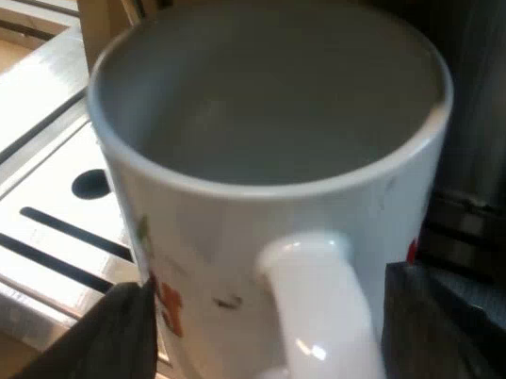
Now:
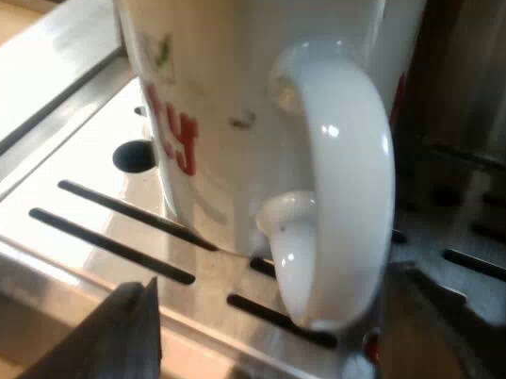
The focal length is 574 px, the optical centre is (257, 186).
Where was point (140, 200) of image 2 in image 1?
[92, 225]
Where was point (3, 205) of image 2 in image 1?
out of view
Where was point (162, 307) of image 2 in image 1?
hidden
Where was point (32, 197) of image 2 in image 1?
out of view
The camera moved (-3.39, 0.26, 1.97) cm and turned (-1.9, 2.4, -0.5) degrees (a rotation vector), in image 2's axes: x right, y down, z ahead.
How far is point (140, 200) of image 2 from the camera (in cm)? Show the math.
In image 1: (92, 225)
Lens distortion: small
Without the rotation = (92, 225) rotated by (1.9, -2.4, 0.5) degrees = (66, 205)
Disparity in x = 66 - 140 = -74 px
Pixels from centre = 66 - 257 = -191 px
Depth = (focal length × move right - pixels from centre × move ahead) / disparity = (574 × (-3.39) - (-191) × 1.97) / (-74) = (-1945.86 - (-376.27)) / (-74) = -1569.59 / (-74) = 21.2 cm
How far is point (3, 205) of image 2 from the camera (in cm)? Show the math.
In image 1: out of view, so can't triangulate
Estimated depth ≈ 21.1 cm
